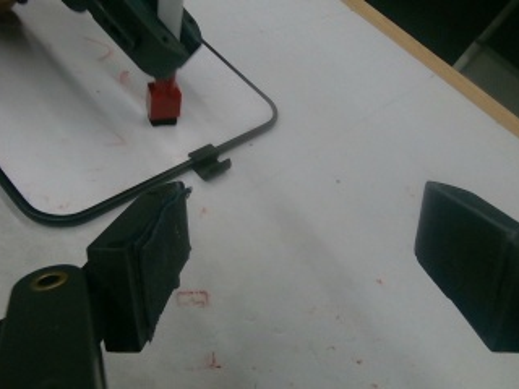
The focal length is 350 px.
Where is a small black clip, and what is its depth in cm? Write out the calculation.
Pixel: (208, 166)
Edge pixels: (202, 147), (216, 174)
Size in the image = √((216 − 202)² + (174 − 147)²) = 30 px
Real size ≈ 1.8 cm
Depth = focal length × real size ÷ size in the image = 350 × 1.8 ÷ 30 = 21.0 cm
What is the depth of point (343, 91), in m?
0.295
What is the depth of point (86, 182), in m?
0.167
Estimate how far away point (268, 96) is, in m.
0.257
